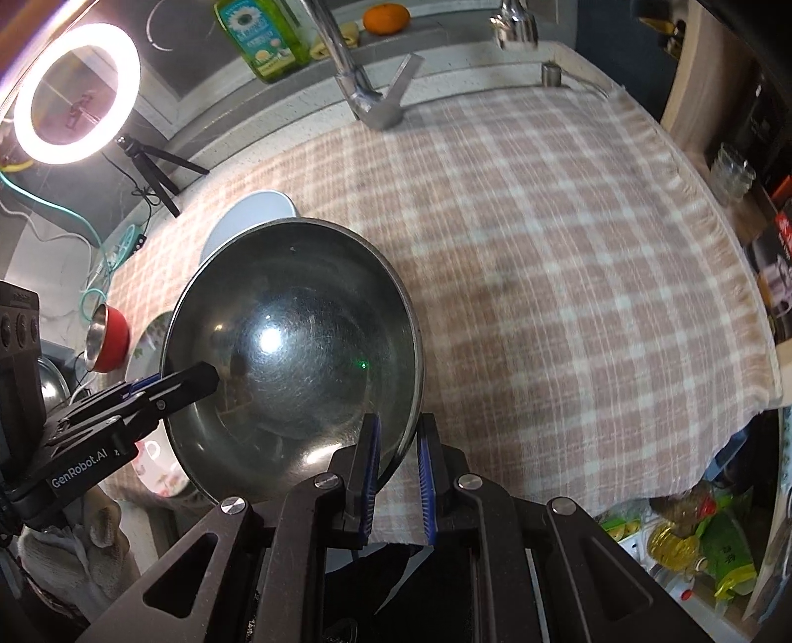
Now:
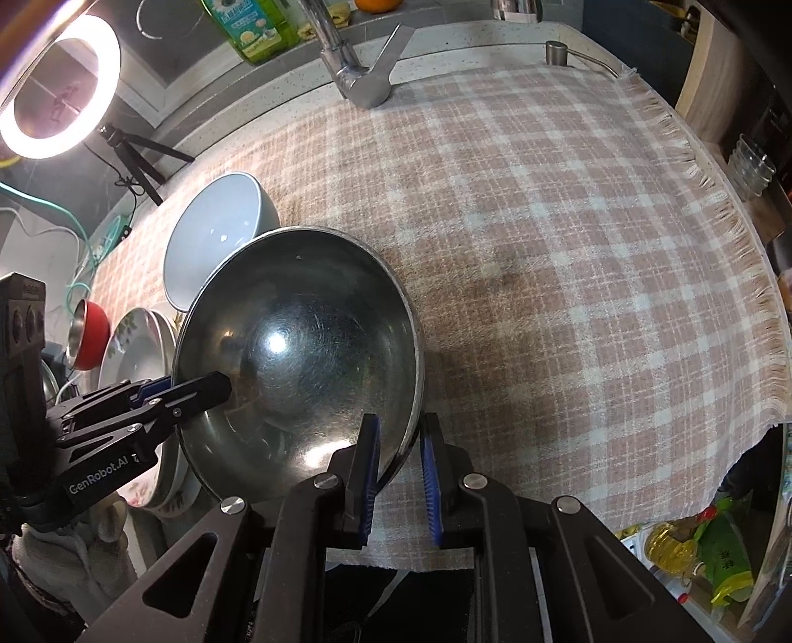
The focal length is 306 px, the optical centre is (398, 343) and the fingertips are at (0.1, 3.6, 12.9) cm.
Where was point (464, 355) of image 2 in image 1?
[472, 349]
